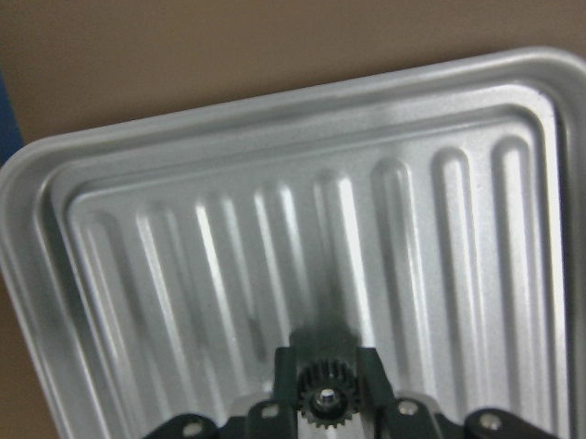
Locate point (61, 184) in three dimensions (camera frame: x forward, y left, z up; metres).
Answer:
(0.144, 0.077, 0.012)

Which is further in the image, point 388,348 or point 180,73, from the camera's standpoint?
point 388,348

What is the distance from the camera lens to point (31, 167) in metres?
0.135

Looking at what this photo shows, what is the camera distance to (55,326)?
15.2 cm

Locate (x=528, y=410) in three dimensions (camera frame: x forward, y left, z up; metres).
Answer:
(0.167, -0.092, -0.075)

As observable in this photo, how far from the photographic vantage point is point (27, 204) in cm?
14.2

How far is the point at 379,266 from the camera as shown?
0.504 feet

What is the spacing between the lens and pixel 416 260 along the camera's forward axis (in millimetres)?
153

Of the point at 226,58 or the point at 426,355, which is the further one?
the point at 426,355

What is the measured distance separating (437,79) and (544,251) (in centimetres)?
7.3

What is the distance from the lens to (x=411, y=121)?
0.143m

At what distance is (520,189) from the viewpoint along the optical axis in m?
0.148

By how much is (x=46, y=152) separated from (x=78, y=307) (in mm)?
57

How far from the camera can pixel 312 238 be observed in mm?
151

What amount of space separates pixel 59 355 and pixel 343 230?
110mm

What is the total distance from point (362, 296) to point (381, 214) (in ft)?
0.101

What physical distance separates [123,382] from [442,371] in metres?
0.121

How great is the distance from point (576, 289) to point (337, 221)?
9.3 cm

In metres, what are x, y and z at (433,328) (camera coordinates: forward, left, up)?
(0.159, -0.052, -0.040)

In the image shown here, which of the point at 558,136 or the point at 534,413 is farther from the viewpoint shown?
the point at 534,413

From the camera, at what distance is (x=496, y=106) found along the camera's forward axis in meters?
0.142
